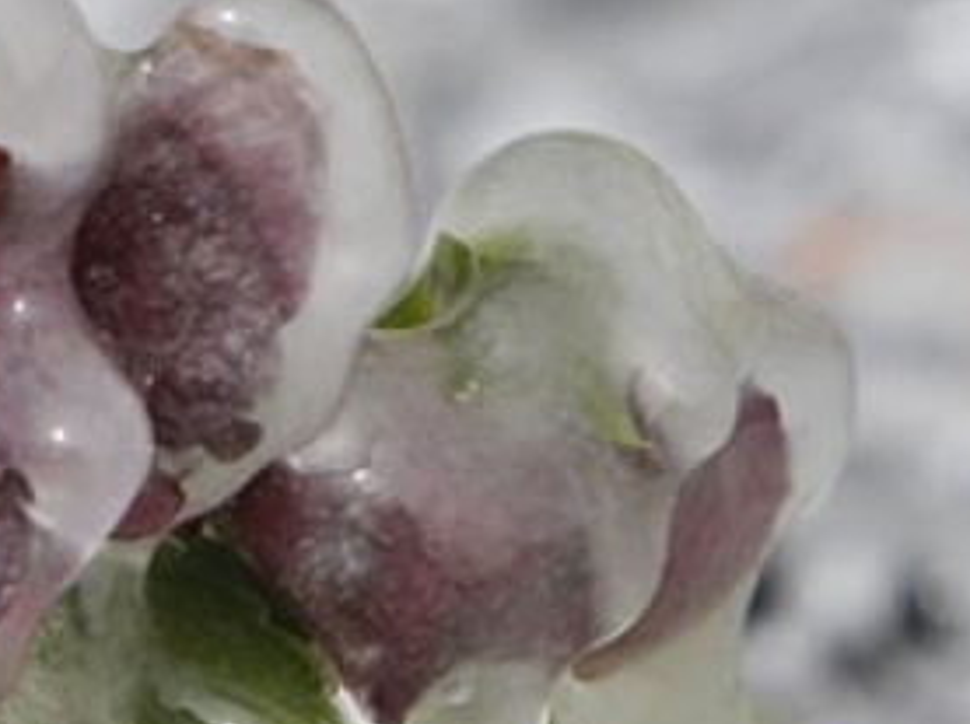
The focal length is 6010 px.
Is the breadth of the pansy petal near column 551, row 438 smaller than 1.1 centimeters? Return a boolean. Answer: false
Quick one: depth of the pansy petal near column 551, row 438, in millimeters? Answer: 357 millimeters, roughly.
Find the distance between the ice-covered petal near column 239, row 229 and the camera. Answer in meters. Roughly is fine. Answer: 0.34 meters from the camera.
